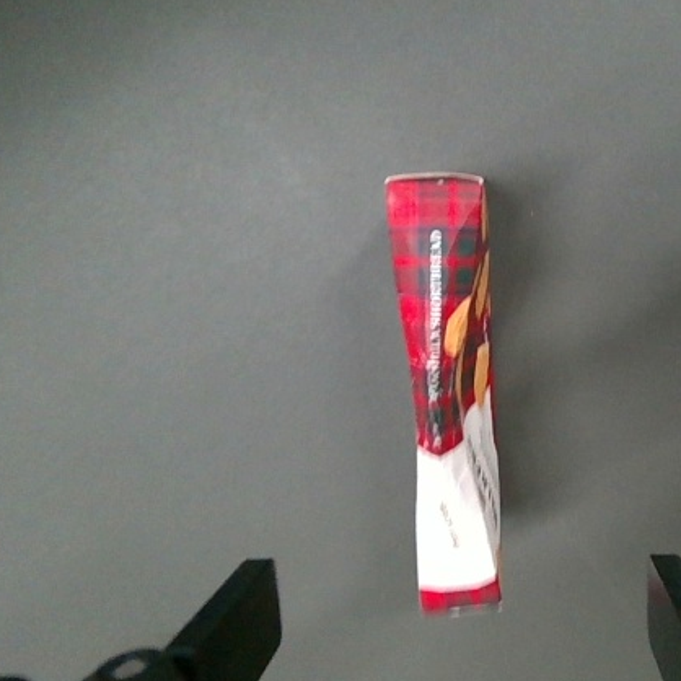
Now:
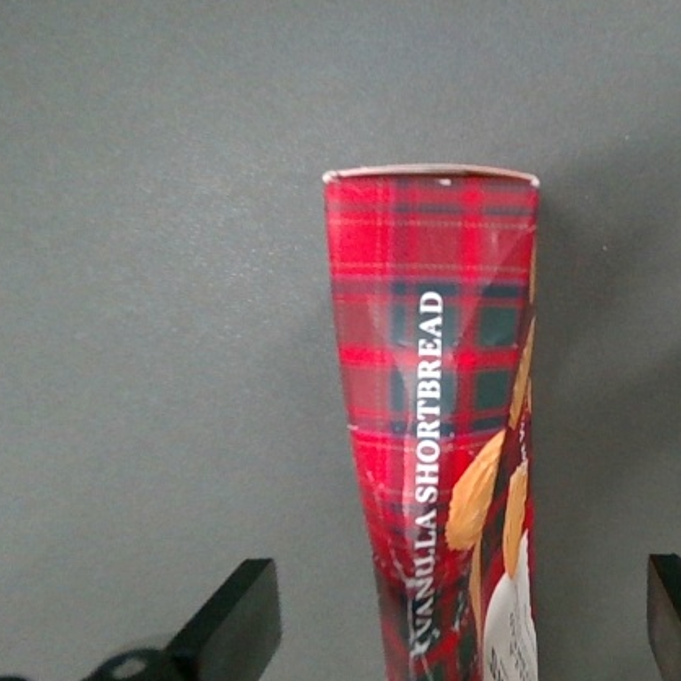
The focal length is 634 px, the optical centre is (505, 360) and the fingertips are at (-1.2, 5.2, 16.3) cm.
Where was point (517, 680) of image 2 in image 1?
[484, 464]
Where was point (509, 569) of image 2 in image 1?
[478, 402]
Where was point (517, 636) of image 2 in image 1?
[484, 443]
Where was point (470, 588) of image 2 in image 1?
[456, 381]
